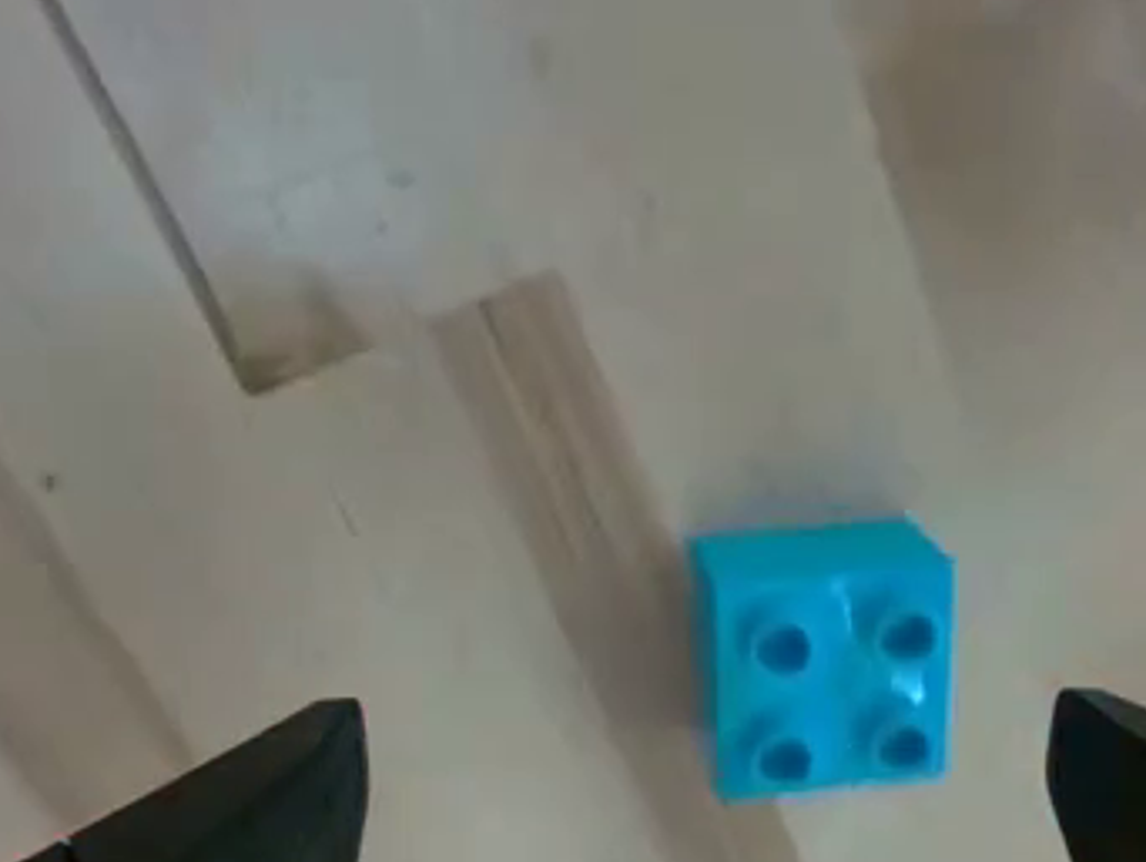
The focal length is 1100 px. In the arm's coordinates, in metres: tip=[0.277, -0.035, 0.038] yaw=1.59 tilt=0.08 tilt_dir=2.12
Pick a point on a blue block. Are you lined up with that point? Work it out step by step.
Blue block: at (825, 598)
Spot straight below the gripper: (693, 623)
Offset right in the picture ≈ 0.016 m
Offset up in the picture ≈ 0.005 m
Picture right, in the arm's axes = (cos(yaw), sin(yaw)) = (cos(1.59), sin(1.59)) = (-0.019, 1.000)
Picture up, in the arm's axes = (-sin(yaw), cos(yaw)) = (-1.000, -0.019)
Move = offset right × picture right + offset up × picture up = 0.016 × (-0.019, 1.000) + 0.005 × (-1.000, -0.019) = (-0.005, 0.016) m
Goal = tip + move = (0.277, -0.035) + (-0.005, 0.016) = (0.272, -0.019) m
Length of the move = √((-0.005)² + 0.016²) = 0.017 m
Lined up (within 0.02 m)? 0.017 < 0.02, so yes
